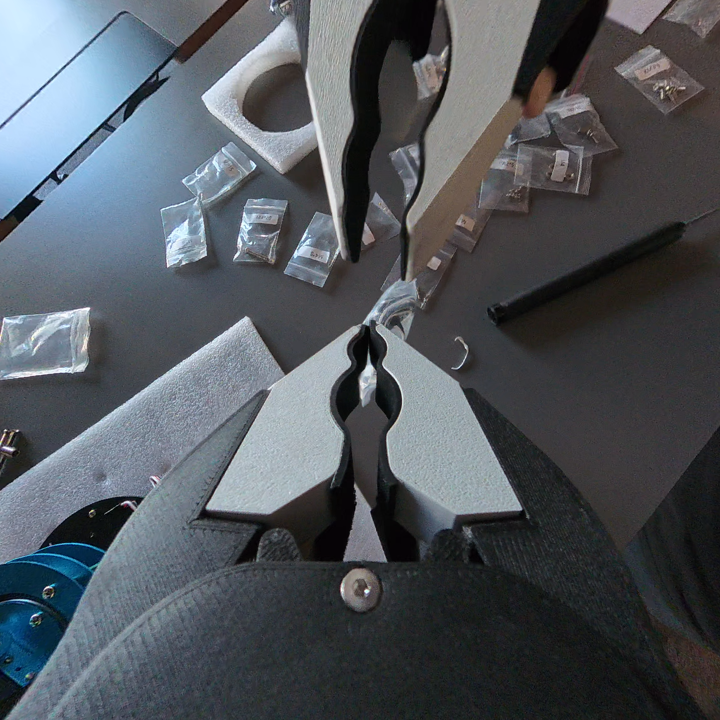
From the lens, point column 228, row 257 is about 12.0 in away.
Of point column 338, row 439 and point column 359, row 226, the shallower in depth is point column 338, row 439.
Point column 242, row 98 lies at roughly 13.0 in from the camera.
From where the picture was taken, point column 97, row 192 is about 13.3 in away.
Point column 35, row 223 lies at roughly 13.4 in from the camera.
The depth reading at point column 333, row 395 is 3.7 in.
